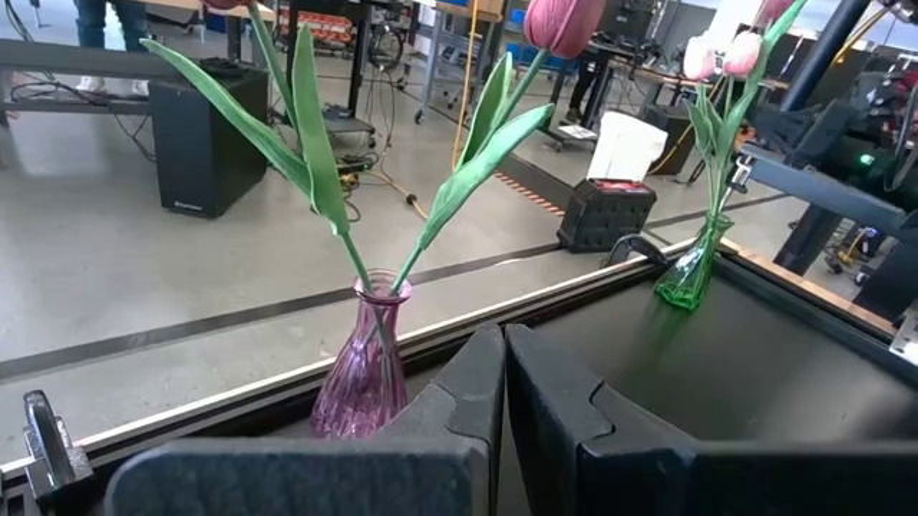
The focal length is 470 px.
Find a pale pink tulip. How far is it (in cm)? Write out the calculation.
Position in the image: (699, 63)
Opposite edges: (699, 37), (699, 79)
Apparent size = 79 - 37 = 42 px
Actual size: about 4.8 cm
Depth = focal length * actual size / apparent size = 470 * 4.8 / 42 = 53.7 cm
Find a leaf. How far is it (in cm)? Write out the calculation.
Position in the image: (492, 99)
Opposite edges: (472, 157), (509, 53)
Apparent size = sqrt((509 - 472)^2 + (157 - 53)^2) = 110 px
Actual size: about 6.0 cm
Depth = focal length * actual size / apparent size = 470 * 6.0 / 110 = 25.6 cm
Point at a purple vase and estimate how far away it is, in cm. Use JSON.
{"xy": [362, 396], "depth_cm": 29.8}
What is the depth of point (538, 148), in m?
4.14
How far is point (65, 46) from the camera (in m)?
1.96
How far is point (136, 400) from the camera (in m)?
1.25
